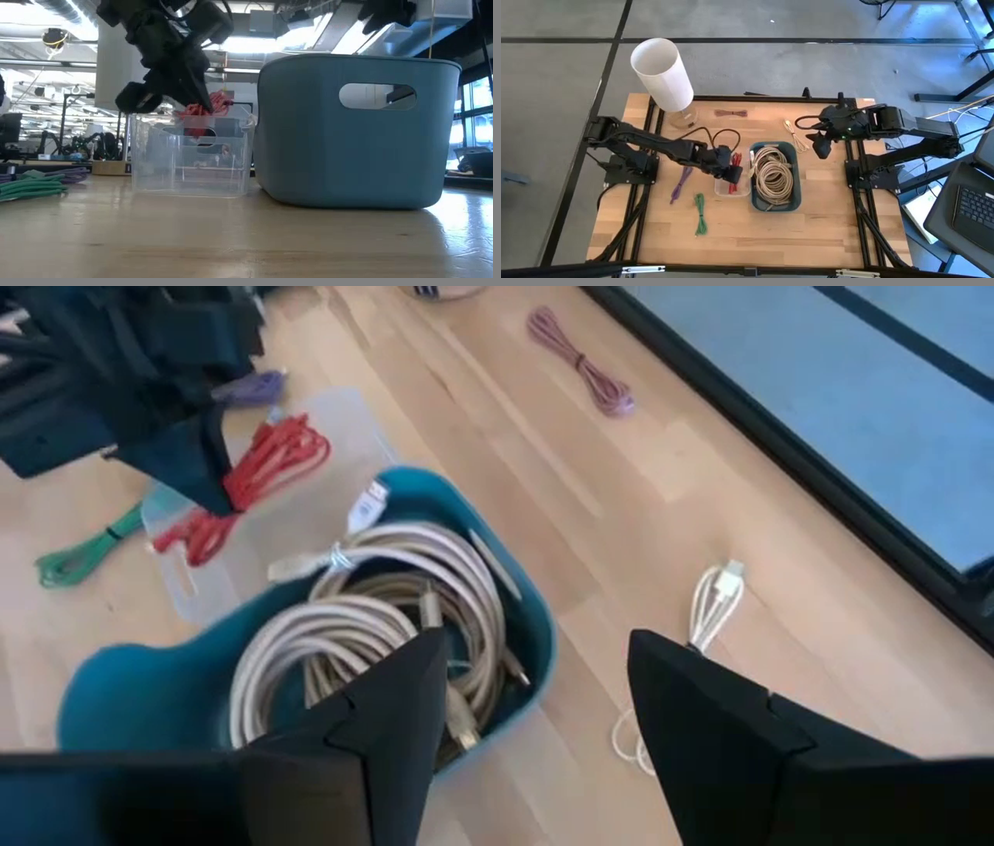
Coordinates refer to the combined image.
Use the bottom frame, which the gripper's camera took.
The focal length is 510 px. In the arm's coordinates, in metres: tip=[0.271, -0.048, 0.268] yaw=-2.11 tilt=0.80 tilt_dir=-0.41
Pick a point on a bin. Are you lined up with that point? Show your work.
Bin: at (115, 682)
Going straight down, the gripper lands at: (562, 752)
Offset right in the picture ≈ -0.279 m
Offset up in the picture ≈ 0.036 m
Picture right, in the arm's axes = (cos(yaw), sin(yaw)) = (cos(-2.11), sin(-2.11)) = (-0.513, -0.858)
Picture up, in the arm's axes = (-sin(yaw), cos(yaw)) = (0.858, -0.513)
Move = offset right × picture right + offset up × picture up = -0.279 × (-0.513, -0.858) + 0.036 × (0.858, -0.513) = (0.174, 0.221) m
New position = tip + move = (0.271, -0.048) + (0.174, 0.221) = (0.445, 0.173) m
Distance to move = √(0.174² + 0.221²) = 0.281 m
Lined up (within 0.02 m)? 0.281 ≥ 0.02, so no
